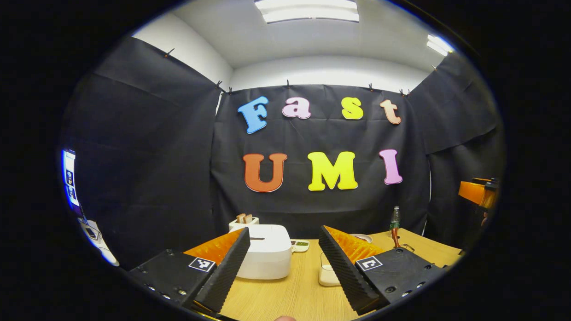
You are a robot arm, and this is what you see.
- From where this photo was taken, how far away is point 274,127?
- It's 103.2 centimetres away.
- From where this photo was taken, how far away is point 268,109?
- It's 106.5 centimetres away.
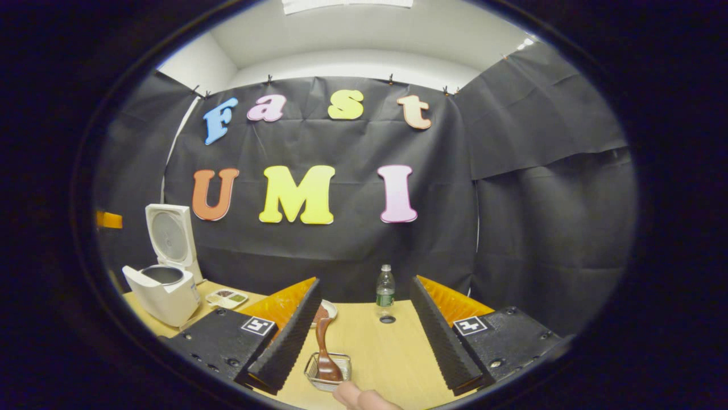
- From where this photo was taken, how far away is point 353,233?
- It's 78.4 centimetres away.
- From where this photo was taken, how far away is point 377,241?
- It's 79.0 centimetres away.
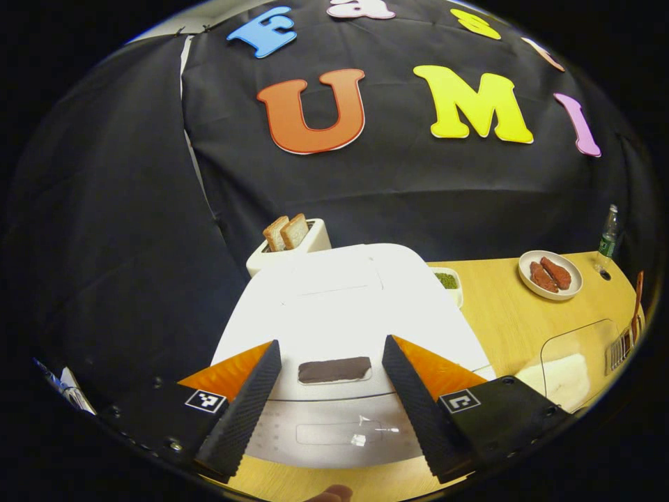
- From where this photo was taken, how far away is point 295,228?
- It's 40.4 centimetres away.
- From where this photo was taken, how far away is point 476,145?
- It's 43.8 centimetres away.
